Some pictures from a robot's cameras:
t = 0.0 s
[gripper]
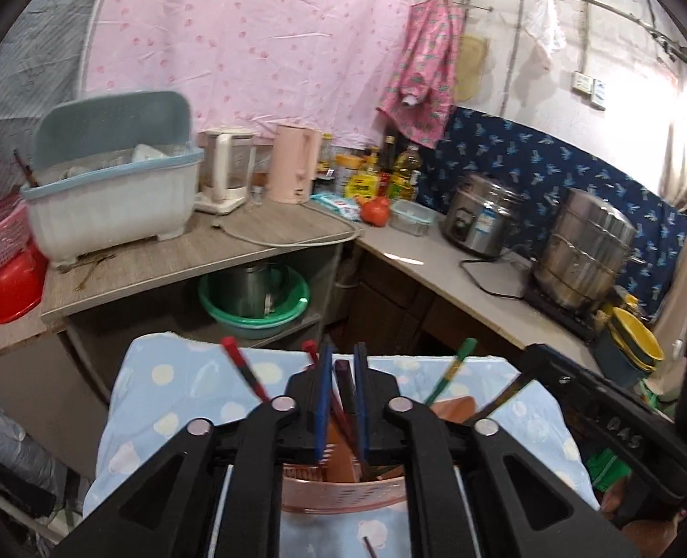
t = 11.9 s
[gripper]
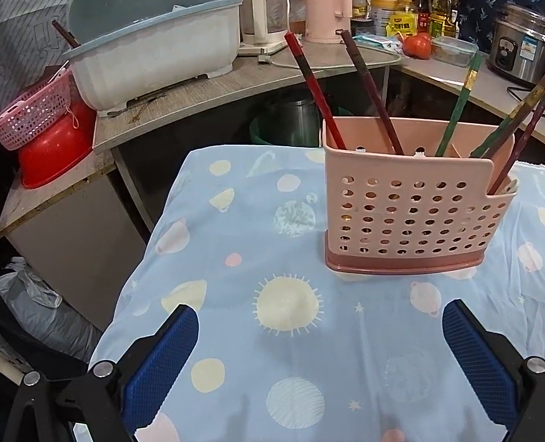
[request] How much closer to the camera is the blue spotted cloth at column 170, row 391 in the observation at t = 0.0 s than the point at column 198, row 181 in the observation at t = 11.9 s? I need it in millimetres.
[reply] 134 mm
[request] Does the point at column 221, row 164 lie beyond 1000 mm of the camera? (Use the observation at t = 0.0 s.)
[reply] No
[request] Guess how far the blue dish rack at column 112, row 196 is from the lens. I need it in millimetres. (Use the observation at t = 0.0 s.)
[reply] Approximately 351 mm
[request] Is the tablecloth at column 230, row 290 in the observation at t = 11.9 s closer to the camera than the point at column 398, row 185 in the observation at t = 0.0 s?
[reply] Yes
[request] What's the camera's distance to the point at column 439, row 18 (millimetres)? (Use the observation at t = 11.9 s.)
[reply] Approximately 795 mm
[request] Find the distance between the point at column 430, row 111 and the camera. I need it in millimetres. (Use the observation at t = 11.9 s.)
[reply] Approximately 815 mm
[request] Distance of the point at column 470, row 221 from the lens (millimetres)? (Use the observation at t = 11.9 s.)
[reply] Approximately 234 mm
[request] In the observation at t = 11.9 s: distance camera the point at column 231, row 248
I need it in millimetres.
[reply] Approximately 342 mm
